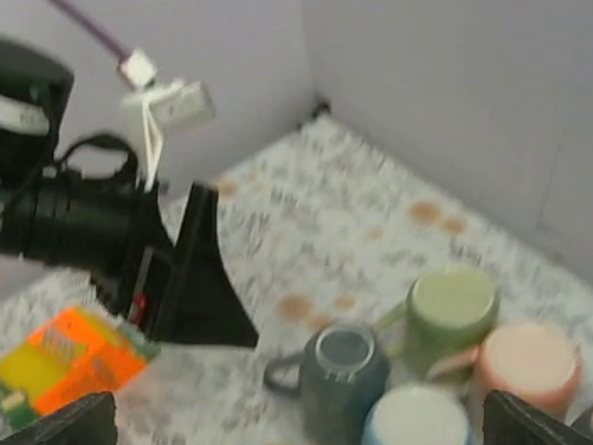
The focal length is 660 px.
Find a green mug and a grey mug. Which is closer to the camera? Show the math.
Green mug: at (449, 308), depth ~ 57.8 cm
Grey mug: at (341, 366), depth ~ 52.4 cm
Compare the depths: 52.4 < 57.8
Closer to the camera: grey mug
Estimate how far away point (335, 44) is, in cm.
85.6
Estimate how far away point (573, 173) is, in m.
0.654
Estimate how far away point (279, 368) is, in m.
0.671
